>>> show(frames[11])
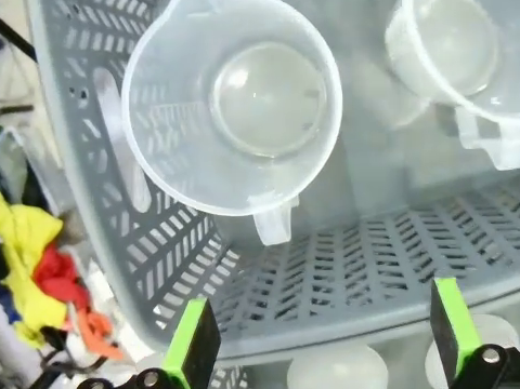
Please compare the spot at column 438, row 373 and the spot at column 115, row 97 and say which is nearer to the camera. the spot at column 115, row 97
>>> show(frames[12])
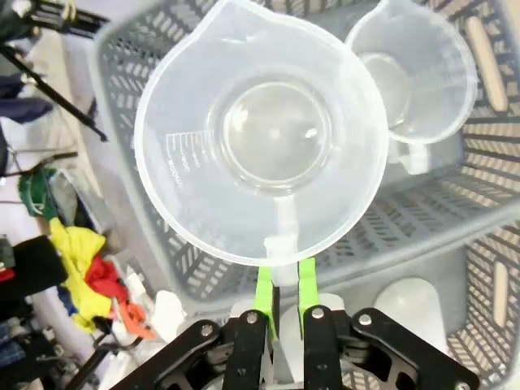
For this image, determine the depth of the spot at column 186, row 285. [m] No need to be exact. 0.22 m
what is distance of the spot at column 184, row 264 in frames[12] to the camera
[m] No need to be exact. 0.22 m
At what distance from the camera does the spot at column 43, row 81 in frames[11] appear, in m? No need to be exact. 0.16 m
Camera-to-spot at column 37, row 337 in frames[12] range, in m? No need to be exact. 1.53 m
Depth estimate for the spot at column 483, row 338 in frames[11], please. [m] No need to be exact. 0.25 m
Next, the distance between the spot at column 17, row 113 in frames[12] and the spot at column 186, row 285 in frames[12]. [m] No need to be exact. 1.44 m
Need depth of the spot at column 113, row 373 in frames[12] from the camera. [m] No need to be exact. 1.35 m
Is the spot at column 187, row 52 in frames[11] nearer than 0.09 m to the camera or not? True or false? false
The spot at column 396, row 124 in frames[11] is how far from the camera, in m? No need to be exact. 0.25 m
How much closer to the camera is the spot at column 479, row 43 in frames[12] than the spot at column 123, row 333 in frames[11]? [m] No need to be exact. 1.18 m
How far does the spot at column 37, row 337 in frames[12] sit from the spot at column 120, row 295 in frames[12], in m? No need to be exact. 1.16 m
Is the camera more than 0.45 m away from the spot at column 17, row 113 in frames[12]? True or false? true
